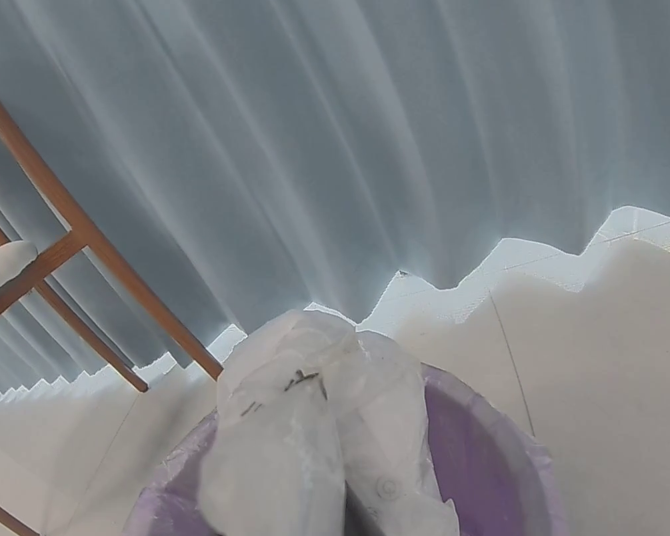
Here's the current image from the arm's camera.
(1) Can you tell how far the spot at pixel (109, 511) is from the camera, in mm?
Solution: Depth: 469 mm.
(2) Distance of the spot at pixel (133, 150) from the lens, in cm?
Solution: Its depth is about 45.0 cm.
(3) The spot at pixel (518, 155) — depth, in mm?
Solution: 469 mm or so.
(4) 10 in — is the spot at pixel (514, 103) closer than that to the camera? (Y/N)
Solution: N
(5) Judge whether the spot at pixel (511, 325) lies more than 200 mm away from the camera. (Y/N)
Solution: Y
